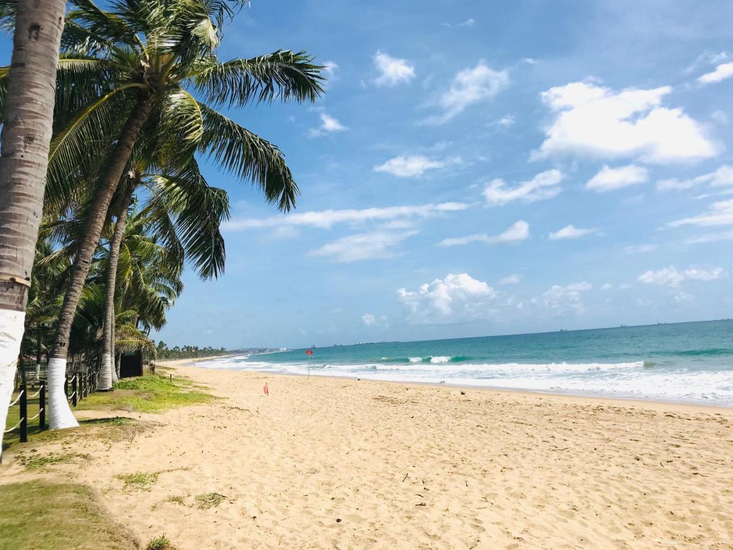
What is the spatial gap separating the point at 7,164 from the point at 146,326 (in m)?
32.5

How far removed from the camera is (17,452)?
6.11 m

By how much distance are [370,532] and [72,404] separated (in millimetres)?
8995

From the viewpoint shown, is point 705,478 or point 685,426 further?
point 685,426

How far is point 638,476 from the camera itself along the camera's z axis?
6699 millimetres

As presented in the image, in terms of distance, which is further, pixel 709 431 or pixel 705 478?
pixel 709 431

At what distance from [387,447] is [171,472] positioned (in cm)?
408

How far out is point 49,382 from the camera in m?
7.55

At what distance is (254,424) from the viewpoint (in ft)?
34.6

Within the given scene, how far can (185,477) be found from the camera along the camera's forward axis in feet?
19.4

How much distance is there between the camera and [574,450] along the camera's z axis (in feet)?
27.4

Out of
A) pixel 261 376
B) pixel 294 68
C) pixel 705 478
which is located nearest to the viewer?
pixel 705 478

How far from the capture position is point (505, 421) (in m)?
11.8

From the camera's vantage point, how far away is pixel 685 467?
7.20 m

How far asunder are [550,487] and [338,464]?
3276 millimetres

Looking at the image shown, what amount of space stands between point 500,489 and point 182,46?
8.15m

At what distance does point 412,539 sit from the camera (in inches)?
180

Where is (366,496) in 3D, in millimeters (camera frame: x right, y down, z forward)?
(-4, 2916, 5775)

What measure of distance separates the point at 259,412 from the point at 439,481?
7.96 m

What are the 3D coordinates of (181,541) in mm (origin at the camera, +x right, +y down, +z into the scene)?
(-1719, 2472, 4078)

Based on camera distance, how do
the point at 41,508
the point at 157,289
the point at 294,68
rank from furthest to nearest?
1. the point at 157,289
2. the point at 294,68
3. the point at 41,508

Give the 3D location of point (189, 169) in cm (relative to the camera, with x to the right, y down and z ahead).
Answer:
(-411, -243, 1017)

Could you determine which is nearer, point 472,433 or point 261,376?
point 472,433
